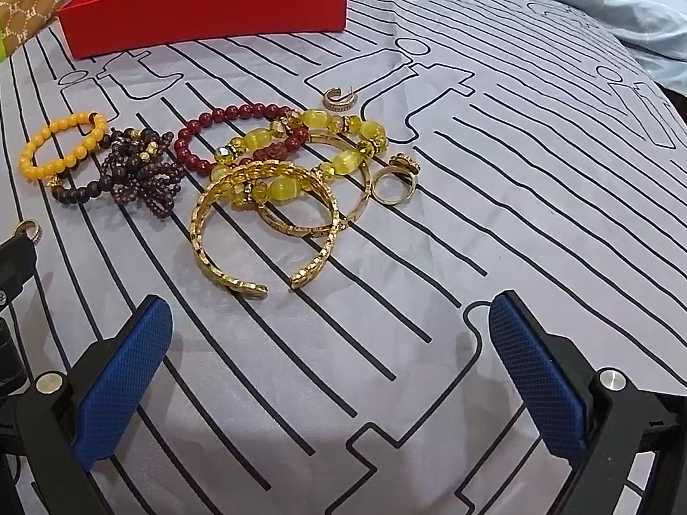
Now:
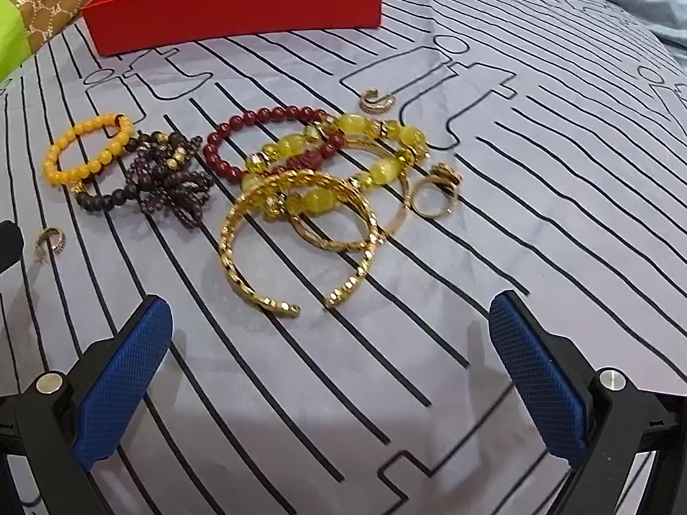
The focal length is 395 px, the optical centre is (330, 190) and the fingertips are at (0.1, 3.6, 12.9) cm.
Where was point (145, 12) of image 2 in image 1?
[118, 16]
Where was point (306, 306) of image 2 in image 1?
[273, 287]
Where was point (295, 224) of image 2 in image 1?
[262, 212]
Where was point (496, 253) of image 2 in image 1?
[454, 236]
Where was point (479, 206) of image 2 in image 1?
[437, 194]
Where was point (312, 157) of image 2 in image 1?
[278, 150]
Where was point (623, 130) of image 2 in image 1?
[580, 125]
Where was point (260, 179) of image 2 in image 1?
[228, 170]
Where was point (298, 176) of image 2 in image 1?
[264, 166]
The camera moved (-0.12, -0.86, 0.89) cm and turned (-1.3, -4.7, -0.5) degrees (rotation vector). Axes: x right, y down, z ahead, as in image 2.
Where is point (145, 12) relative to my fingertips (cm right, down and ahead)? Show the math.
Match in image 1: (118, 16)
Lens distortion: too large to triangulate
Depth by eye: about 25.7 cm
Right of the camera: about -14.2 cm
Down from the camera: about -13.7 cm
Offset = (right, down, depth) - fingertips = (-14.2, -13.7, 25.7) - (0.1, 3.6, 12.9) = (-14.3, -17.3, 12.8) cm
Would closing now pinch that exact spot? no
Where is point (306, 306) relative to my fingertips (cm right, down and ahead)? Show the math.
Match in image 1: (273, 287)
Lens distortion: small
With the camera's turn undone = (273, 287) rotated by (1.3, 4.7, 0.5) degrees = (305, 276)
Shift in y = 276 - 306 = -30 px
Pixels from centre = 276 - 190 = 86 px
Depth = (focal length * move down - pixels from centre * move ahead) / shift = (395 * (-0.86) - 86 * 0.89) / (-30) = (-339.7 - 76.54) / (-30) = -416.24 / (-30) = 13.9 cm
Right of the camera = (x - centre x) * depth / focal length = (306 - 330) * 13.9 / 395 = -0.8 cm
Down from the camera = (y - centre y) * depth / focal length = (306 - 190) * 13.9 / 395 = 4.1 cm
Offset = (right, down, depth) - fingertips = (-0.8, 4.1, 13.9) - (0.1, 3.6, 12.9) = (-0.9, 0.5, 1.0) cm
Would closing now pinch that exact spot? maybe
